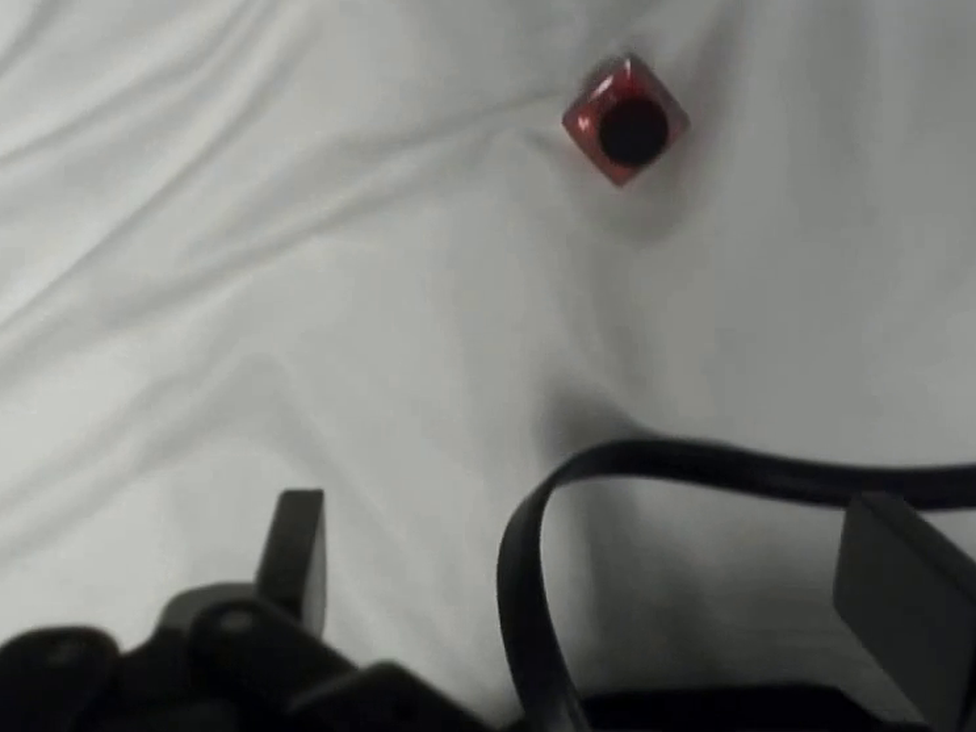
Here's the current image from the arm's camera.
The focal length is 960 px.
[request] I'm about to grab the red bottle near (x=624, y=120). How wide is it? No need to be exact. Spell it out.
[reply] twenty-seven millimetres
[request] Need depth of the red bottle near (x=624, y=120) from the camera. No need to be exact. Spell it out.
[reply] two hundred sixty-three millimetres
